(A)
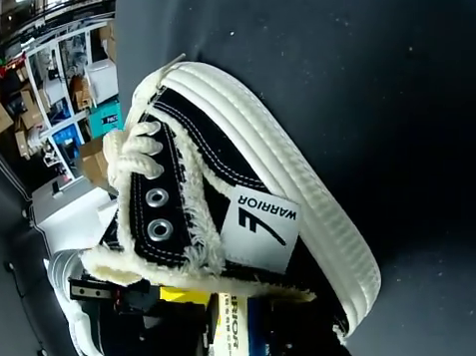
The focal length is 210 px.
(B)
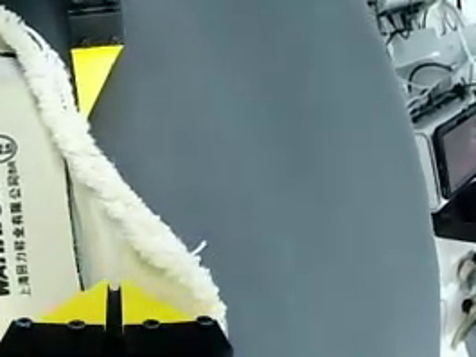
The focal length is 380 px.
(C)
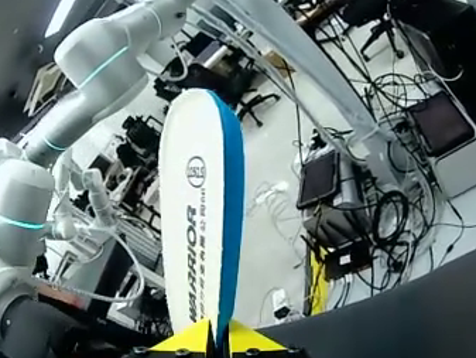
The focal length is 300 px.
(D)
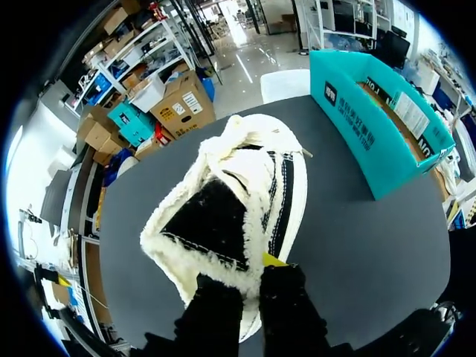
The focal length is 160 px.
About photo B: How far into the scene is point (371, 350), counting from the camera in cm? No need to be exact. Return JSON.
{"estimate_cm": 25}
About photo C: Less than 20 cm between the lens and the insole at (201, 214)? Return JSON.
{"estimate": true}
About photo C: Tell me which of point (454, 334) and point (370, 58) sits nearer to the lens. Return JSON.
{"estimate": "point (454, 334)"}
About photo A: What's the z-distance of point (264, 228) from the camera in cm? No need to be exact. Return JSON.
{"estimate_cm": 9}
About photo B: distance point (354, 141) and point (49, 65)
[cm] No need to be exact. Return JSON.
{"estimate_cm": 18}
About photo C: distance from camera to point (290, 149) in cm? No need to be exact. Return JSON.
{"estimate_cm": 231}
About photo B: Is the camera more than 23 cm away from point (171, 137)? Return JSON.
{"estimate": false}
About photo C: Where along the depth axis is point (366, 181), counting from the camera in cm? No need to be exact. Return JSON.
{"estimate_cm": 121}
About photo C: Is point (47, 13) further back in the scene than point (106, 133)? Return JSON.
{"estimate": false}
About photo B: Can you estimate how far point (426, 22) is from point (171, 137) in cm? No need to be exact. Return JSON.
{"estimate_cm": 118}
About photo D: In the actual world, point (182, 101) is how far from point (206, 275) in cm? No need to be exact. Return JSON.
{"estimate_cm": 152}
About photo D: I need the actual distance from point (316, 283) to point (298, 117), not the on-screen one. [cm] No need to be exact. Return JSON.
{"estimate_cm": 37}
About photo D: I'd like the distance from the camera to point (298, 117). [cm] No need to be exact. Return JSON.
{"estimate_cm": 35}
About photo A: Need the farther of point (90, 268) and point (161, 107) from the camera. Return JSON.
{"estimate": "point (161, 107)"}
